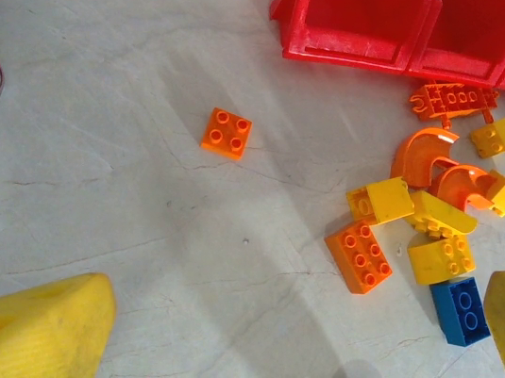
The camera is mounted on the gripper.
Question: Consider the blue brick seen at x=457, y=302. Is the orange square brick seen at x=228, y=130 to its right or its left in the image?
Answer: Left

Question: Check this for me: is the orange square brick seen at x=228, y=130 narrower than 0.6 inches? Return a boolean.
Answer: False

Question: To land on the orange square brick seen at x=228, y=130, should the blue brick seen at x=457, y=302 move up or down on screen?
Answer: Up

